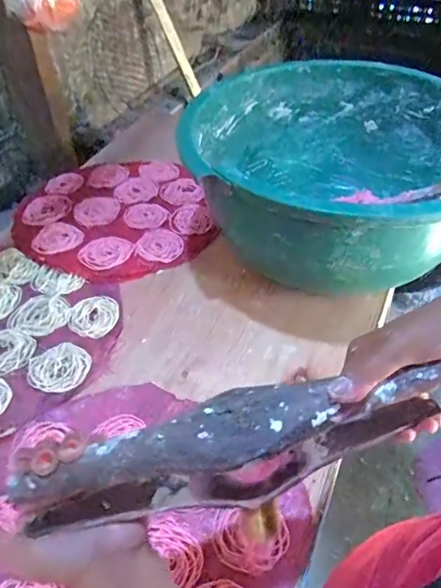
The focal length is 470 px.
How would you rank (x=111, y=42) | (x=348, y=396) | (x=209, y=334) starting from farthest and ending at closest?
(x=111, y=42)
(x=209, y=334)
(x=348, y=396)

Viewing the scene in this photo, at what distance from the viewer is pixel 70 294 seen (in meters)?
0.726

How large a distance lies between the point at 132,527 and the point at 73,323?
395 mm

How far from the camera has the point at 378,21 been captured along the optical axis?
2052 mm

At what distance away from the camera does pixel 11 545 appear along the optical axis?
31.7 centimetres

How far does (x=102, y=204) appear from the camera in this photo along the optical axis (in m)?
0.894

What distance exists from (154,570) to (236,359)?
0.325 metres

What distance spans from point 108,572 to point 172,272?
18.85 inches

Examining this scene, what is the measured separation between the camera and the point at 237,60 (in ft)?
5.564

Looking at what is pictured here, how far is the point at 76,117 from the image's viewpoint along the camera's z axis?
1235 millimetres

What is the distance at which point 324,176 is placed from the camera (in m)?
0.908

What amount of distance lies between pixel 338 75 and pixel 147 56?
760 millimetres

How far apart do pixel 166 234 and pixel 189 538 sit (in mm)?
509

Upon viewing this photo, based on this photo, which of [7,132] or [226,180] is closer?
[226,180]

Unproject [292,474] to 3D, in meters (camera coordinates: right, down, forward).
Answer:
(0.055, 0.137, 0.336)

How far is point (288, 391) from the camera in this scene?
12.73 inches

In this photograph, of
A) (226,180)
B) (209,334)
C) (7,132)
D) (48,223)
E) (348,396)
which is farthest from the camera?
(7,132)

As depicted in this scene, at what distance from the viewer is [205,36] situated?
5.482 feet

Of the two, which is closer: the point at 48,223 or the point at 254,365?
the point at 254,365

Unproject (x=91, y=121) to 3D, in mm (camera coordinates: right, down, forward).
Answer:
(-321, -431, 1278)

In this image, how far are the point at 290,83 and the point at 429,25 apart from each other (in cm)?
151.7

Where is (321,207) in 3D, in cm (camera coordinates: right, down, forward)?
(11.5, -9.4, 52.3)

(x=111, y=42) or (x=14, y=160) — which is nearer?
(x=14, y=160)
